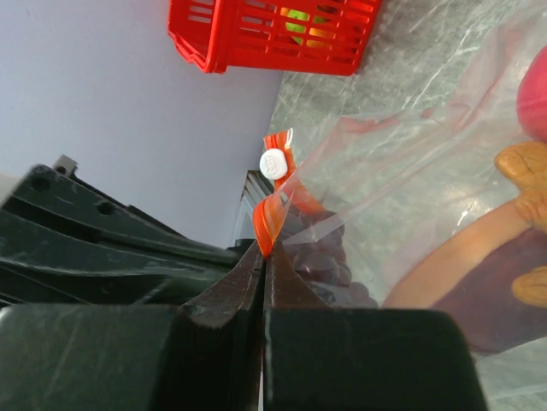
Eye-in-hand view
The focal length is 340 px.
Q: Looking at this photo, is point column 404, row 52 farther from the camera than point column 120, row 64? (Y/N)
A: N
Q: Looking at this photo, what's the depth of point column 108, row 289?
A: approx. 175 mm
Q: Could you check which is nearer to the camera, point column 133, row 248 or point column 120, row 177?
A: point column 133, row 248
